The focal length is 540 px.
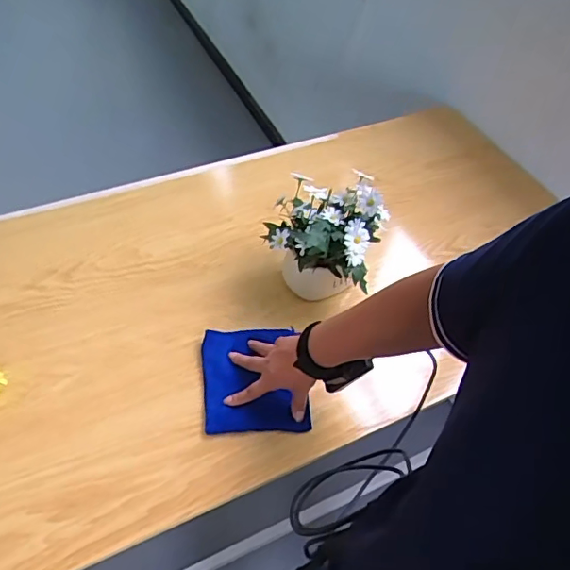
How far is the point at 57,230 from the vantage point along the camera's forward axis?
0.90 m

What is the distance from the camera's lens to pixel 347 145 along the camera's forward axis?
1.07 metres

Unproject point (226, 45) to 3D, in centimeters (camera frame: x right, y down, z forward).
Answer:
(-22.3, -90.4, 204.2)

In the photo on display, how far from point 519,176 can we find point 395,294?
647 millimetres

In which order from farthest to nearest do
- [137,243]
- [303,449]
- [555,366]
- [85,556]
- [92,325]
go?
[137,243] → [92,325] → [303,449] → [85,556] → [555,366]

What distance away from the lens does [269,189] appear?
1.00 m

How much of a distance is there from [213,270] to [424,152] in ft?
1.62

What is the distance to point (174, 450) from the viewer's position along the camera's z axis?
0.69 m

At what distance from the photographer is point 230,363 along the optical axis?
0.75 meters

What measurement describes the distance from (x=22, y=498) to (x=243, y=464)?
26.1 cm

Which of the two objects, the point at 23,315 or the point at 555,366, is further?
the point at 23,315

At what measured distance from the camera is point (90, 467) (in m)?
0.66

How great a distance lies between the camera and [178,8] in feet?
7.88

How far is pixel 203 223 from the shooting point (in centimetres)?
93.7

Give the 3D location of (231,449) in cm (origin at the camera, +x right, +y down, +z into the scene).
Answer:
(-6.8, 21.1, 69.2)

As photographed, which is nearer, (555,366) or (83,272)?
(555,366)

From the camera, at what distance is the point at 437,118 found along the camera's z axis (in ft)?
3.79

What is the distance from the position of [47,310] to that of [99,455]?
9.90 inches

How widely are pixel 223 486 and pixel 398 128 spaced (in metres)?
0.77

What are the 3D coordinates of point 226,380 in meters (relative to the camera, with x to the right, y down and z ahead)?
(-0.079, 0.131, 0.739)

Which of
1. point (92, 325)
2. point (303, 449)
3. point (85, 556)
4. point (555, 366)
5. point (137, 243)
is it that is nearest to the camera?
point (555, 366)

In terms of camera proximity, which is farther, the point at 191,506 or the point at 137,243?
the point at 137,243

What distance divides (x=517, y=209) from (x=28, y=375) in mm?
869
